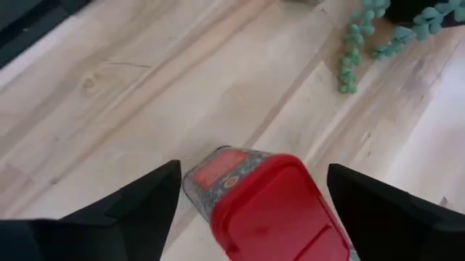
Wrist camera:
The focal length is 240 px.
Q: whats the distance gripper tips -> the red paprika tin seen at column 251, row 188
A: 22 mm
